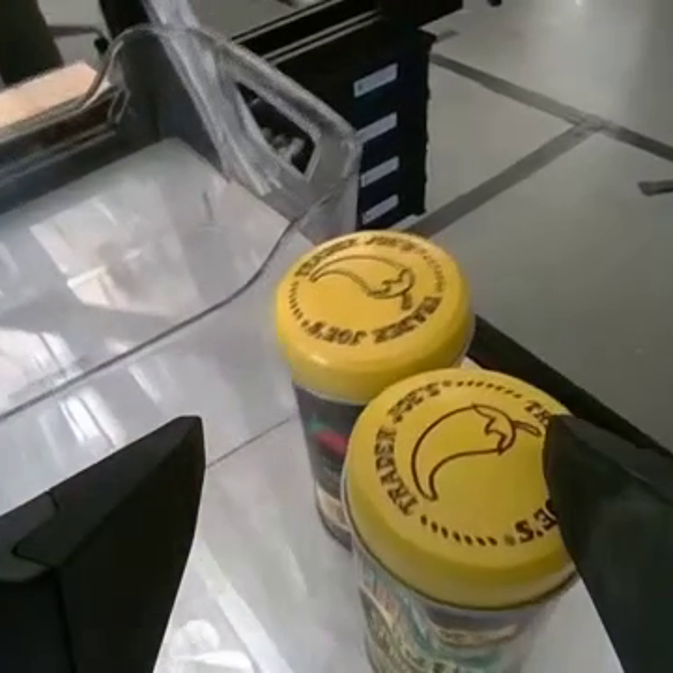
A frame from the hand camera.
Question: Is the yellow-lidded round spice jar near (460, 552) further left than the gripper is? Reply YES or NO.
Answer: NO

